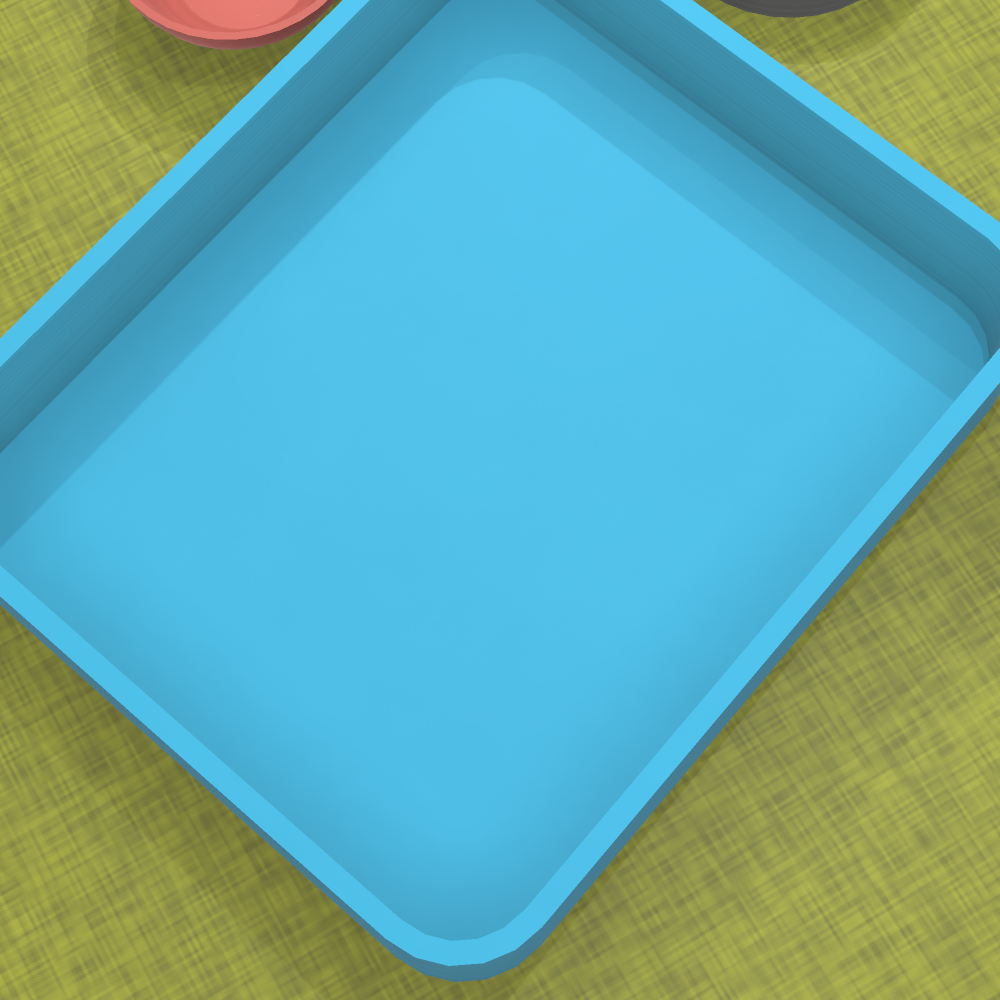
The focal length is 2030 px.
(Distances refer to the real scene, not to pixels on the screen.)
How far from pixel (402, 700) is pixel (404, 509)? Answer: around 7 centimetres
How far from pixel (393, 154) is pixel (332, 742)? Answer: around 22 centimetres
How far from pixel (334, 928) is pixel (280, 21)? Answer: around 34 centimetres
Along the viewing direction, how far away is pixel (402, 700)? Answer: around 68 centimetres
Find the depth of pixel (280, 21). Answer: around 77 centimetres
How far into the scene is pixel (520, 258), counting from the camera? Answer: around 74 centimetres
